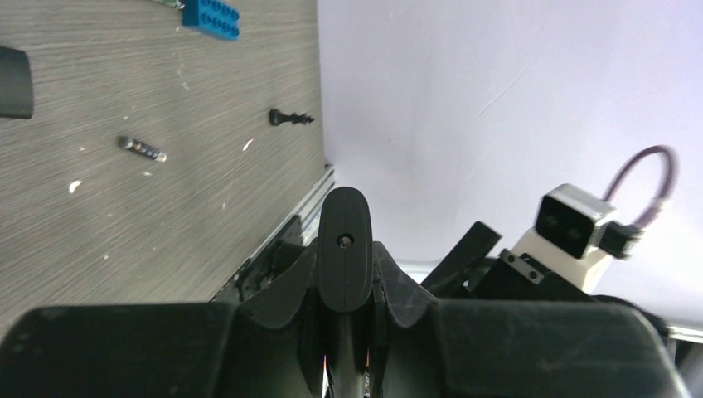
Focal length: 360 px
**Question:** Depth to point 160,113, please. Tell me briefly.
**Answer:** It's about 32.2cm away.

**Question:** Point 559,280: less than 40cm from camera? Yes or no?
**Answer:** yes

**Question:** Hey, which is nearer the camera, point 20,363 or point 544,65? Tell me briefly.
**Answer:** Point 20,363, by the look of it.

**Question:** What distance is point 151,101 from the camera at? Tell me briefly.
**Answer:** It's about 31.0cm away.

